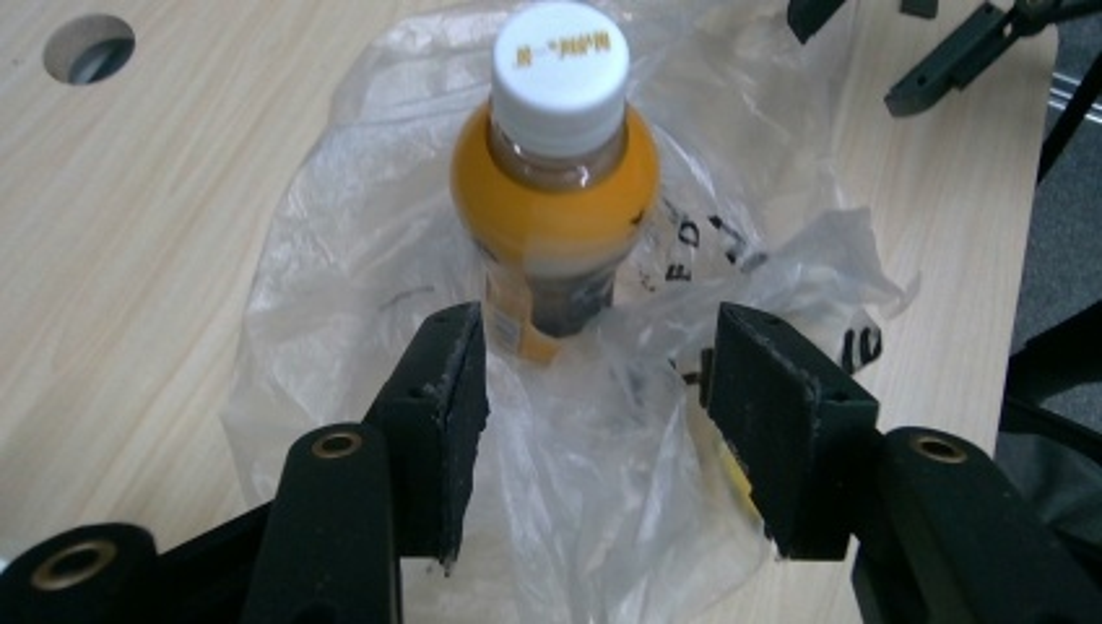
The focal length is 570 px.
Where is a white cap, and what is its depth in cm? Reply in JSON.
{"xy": [560, 48], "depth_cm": 11.9}
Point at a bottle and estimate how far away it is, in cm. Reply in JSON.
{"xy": [557, 154], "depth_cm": 12.9}
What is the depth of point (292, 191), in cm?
22.0
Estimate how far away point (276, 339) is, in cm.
19.8
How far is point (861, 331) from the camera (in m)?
0.206
